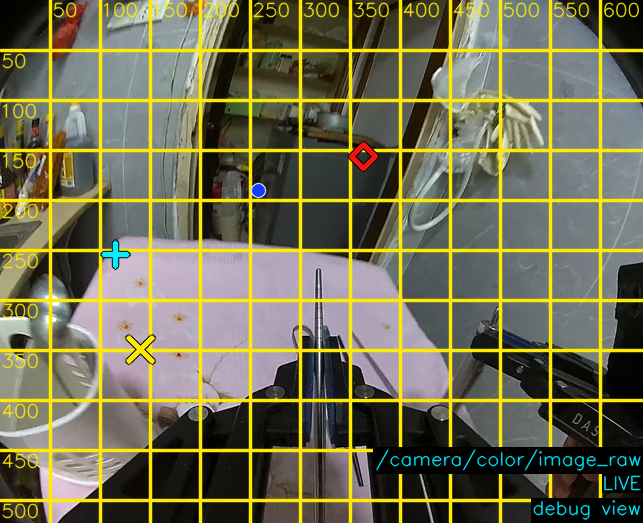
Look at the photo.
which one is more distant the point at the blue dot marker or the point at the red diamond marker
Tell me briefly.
Looks like the point at the blue dot marker.

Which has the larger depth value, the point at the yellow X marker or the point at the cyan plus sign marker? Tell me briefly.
The point at the cyan plus sign marker sits farther back.

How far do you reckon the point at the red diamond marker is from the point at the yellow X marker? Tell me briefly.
My estimate is 110.6 centimetres.

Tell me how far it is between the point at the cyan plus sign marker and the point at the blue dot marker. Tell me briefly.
About 131.6 centimetres.

